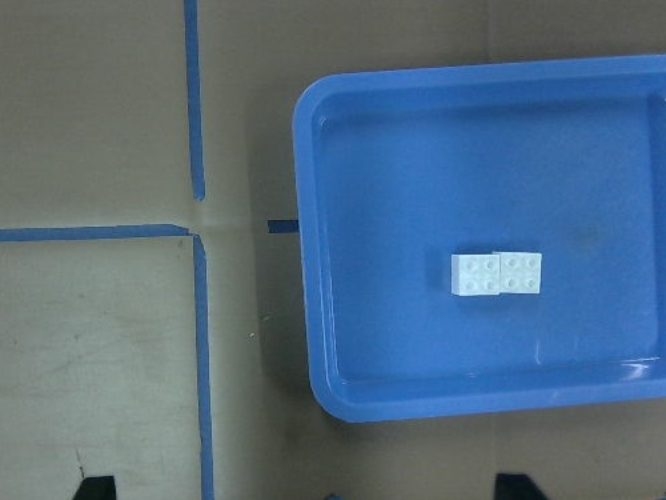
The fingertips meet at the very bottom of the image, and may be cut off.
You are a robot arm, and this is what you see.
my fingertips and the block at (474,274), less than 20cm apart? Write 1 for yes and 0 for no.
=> 0
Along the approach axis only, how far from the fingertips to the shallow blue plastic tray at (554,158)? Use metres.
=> Around 0.359m to go.
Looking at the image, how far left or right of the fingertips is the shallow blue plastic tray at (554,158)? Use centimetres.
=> Looks like 22.5cm right.
